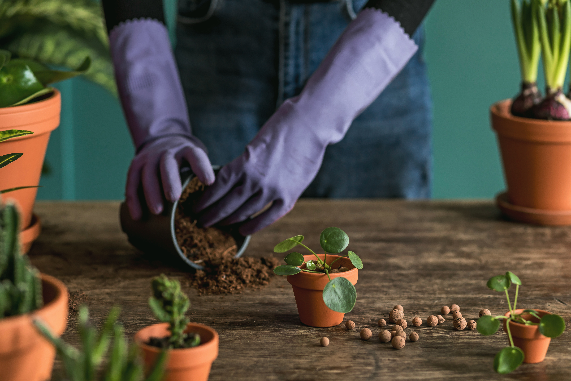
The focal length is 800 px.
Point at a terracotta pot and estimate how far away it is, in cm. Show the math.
Position in the image: (315, 293)
Endpoints: (307, 324), (332, 254)
Span in the image = √((332 - 307)² + (324 - 254)²) = 74 px
Physical span ≈ 6.7 cm
Distance from the camera = focal length · physical span / span in the image = 800 · 6.7 / 74 = 72.4 cm
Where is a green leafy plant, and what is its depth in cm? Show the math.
Position in the image: (493, 324)
Endpoints: (509, 271), (518, 365)
Span in the image = √((518 - 509)² + (365 - 271)²) = 94 px
Physical span ≈ 7.7 cm
Distance from the camera = focal length · physical span / span in the image = 800 · 7.7 / 94 = 65.5 cm
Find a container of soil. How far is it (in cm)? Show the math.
Position in the image: (182, 229)
Endpoints: (120, 216), (246, 244)
Span in the image = √((246 - 120)² + (244 - 216)²) = 129 px
Physical span ≈ 14.0 cm
Distance from the camera = focal length · physical span / span in the image = 800 · 14.0 / 129 = 86.8 cm
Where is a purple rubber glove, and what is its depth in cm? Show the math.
Position in the image: (309, 125)
Endpoints: (211, 224), (398, 24)
Span in the image = √((398 - 211)² + (224 - 24)²) = 274 px
Physical span ≈ 31.6 cm
Distance from the camera = focal length · physical span / span in the image = 800 · 31.6 / 274 = 92.3 cm
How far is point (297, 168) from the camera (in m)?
0.913
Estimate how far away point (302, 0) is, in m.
1.124
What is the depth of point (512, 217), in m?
1.023
